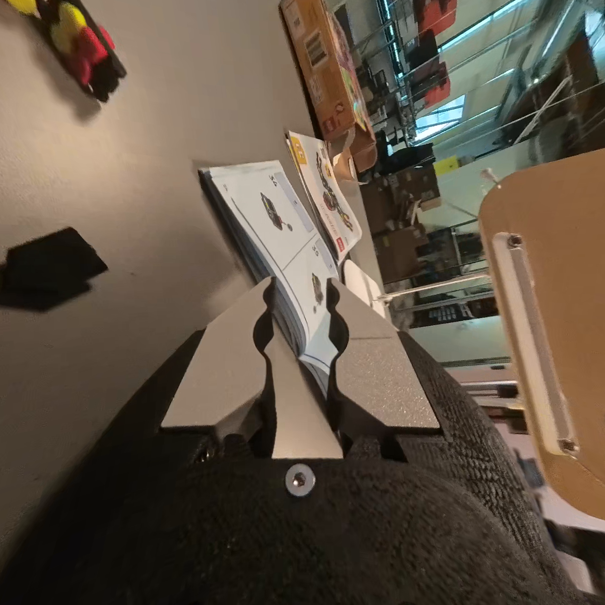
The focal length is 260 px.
Q1. distance camera the open instruction booklet @ (278, 229)
(in inches) Answer in a sentence.
A1. The open instruction booklet @ (278, 229) has a depth from the camera of 7 inches.

Q2. So how far away from us is the point at (450, 243) in this picture, in inches? Answer in a sentence.
A2. The point at (450, 243) lies at roughly 193 inches from the camera.

Q3. Tell me: the point at (199, 349) or the point at (221, 279), which is nearer the camera? Answer in a sentence.
A3. In this photo, of the point at (199, 349) and the point at (221, 279), the one closer to the camera is the point at (199, 349).

Q4. Is the gap between the camera and the point at (410, 390) smaller than 1 inch? (yes/no)
A4. no

Q5. Distance to the point at (480, 295) exceeds distance to the point at (499, 480) by how much, in inches? Answer in a sentence.
A5. The depth of the point at (480, 295) minus the depth of the point at (499, 480) comes out to 131 inches.

Q6. Find the real distance, not the image one, between the point at (199, 349) and the open instruction booklet @ (278, 229). (in inches) Reply in plain English.
A6. Straight-line distance, the point at (199, 349) to the open instruction booklet @ (278, 229): 4 inches.

Q7. How much distance lies between the point at (480, 295) and the point at (8, 565), point to point, in inches? Answer in a sentence.
A7. distance from the point at (480, 295) to the point at (8, 565) is roughly 161 inches

